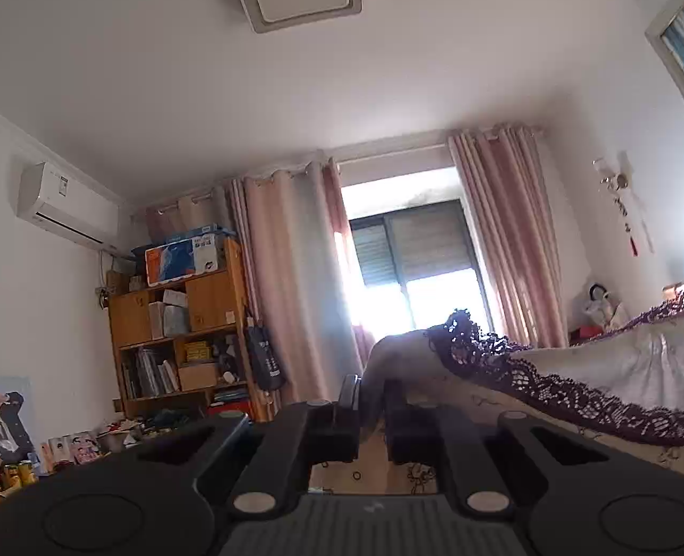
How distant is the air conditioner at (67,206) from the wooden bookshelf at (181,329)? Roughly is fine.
Roughly 1.1 metres in a straight line.
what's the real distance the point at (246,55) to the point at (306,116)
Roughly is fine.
Approximately 0.7 metres.
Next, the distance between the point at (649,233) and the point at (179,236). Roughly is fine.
Around 3.0 metres.
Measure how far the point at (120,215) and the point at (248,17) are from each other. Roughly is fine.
They're about 1.9 metres apart.
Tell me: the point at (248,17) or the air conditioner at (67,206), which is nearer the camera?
The point at (248,17) is nearer.
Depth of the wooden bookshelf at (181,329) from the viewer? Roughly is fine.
Its depth is about 2.4 metres.
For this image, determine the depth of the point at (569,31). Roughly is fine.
Roughly 1.7 metres from the viewpoint.
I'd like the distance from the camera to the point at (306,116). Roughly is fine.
About 2.4 metres from the camera.
